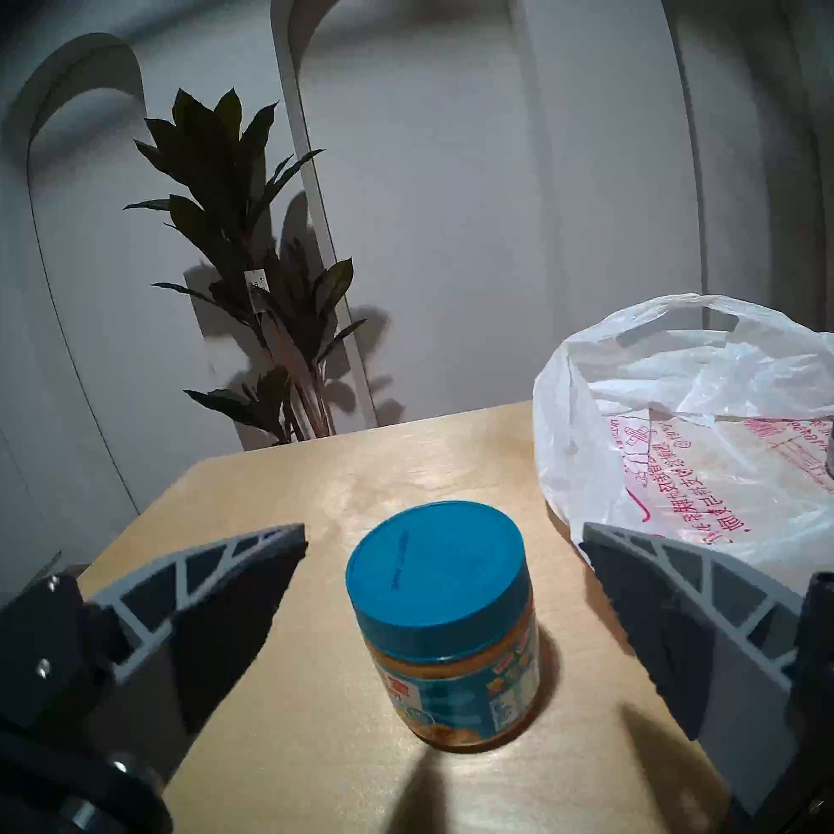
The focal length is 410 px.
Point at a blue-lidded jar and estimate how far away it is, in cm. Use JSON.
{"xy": [438, 580], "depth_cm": 15.1}
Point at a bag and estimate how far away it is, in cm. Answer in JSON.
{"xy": [688, 435], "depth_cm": 37.2}
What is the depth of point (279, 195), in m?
1.238
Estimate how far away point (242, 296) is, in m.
1.160
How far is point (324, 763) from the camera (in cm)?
16.7
